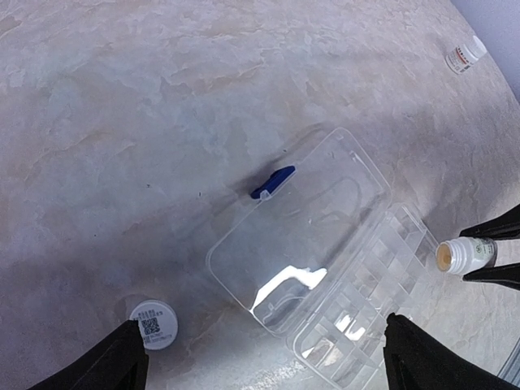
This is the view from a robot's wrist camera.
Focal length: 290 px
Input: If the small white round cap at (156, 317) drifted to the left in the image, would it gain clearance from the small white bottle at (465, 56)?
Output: yes
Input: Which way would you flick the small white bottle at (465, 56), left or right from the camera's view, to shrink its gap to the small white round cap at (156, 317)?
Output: left
